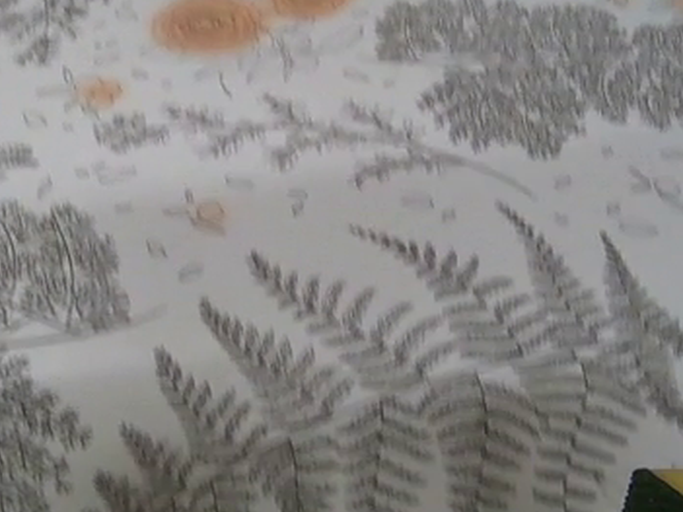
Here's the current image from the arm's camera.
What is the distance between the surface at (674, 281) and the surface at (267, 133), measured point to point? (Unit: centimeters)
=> 12.0 cm
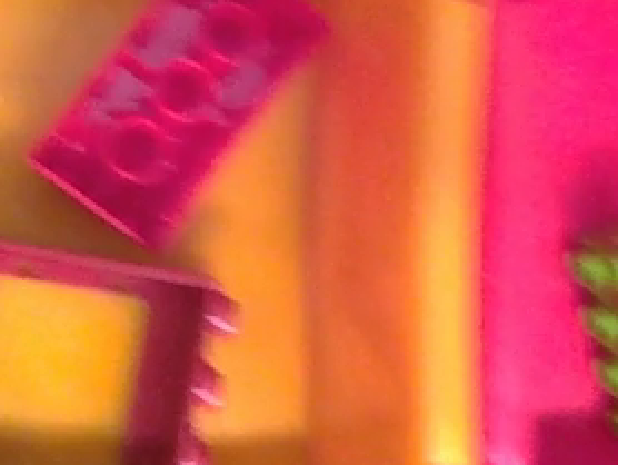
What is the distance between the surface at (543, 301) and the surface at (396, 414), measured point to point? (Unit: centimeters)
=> 9.3 cm
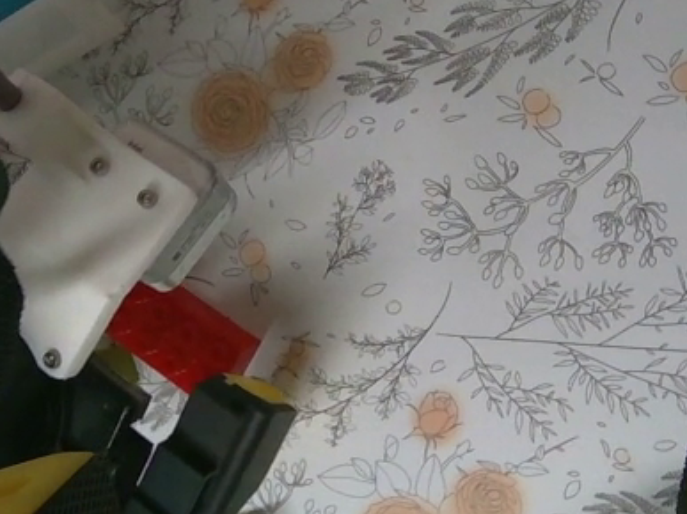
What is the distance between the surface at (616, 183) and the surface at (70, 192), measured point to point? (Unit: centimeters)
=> 19.5 cm
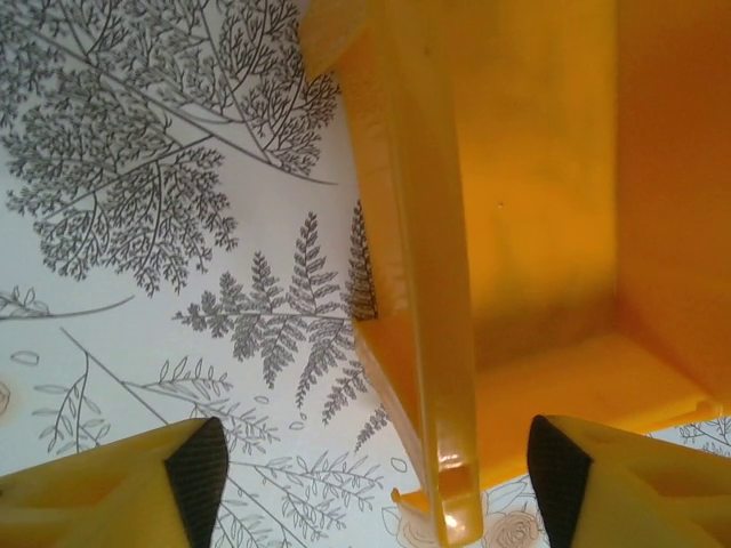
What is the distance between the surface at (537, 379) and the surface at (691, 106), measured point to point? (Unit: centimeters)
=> 10.3 cm
